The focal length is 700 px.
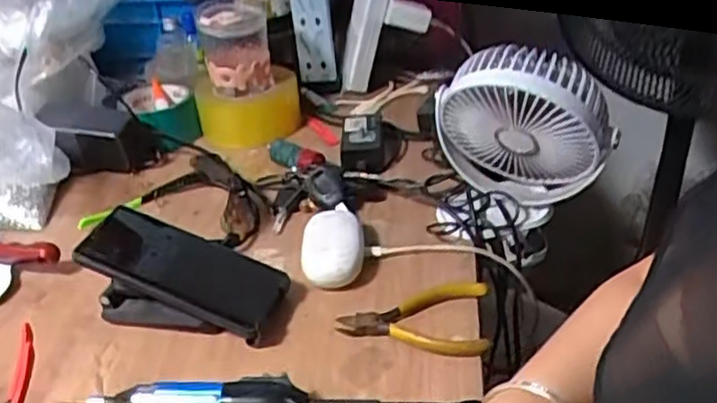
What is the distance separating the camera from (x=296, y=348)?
564 mm

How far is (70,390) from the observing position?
1.842 ft

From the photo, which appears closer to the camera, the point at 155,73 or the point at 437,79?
the point at 437,79

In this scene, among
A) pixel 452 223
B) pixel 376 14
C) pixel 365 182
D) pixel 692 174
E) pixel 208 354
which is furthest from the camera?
pixel 692 174

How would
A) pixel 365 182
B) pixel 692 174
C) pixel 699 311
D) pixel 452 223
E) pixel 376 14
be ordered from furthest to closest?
pixel 692 174
pixel 376 14
pixel 365 182
pixel 452 223
pixel 699 311

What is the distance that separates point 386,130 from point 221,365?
0.401 meters

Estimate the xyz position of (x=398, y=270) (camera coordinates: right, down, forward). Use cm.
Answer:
(3.7, 6.3, 64.3)

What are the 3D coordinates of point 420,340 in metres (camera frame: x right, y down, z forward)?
(0.048, 0.109, 0.548)

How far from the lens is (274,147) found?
2.816ft

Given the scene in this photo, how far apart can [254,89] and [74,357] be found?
0.471 m

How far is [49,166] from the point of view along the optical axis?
744 mm

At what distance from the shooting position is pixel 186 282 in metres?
0.582

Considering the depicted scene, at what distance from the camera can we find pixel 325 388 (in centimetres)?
53.0

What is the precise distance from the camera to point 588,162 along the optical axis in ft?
2.068

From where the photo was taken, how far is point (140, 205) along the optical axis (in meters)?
0.815

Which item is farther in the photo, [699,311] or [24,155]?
[24,155]

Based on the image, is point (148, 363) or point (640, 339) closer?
point (640, 339)

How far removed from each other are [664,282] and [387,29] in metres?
0.693

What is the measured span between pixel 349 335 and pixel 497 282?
175 millimetres

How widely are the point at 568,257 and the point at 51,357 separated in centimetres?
105.7

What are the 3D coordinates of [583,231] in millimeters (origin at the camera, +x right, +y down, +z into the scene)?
(449, 60, 1398)

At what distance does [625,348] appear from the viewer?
0.342 metres

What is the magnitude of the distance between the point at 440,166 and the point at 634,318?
464mm
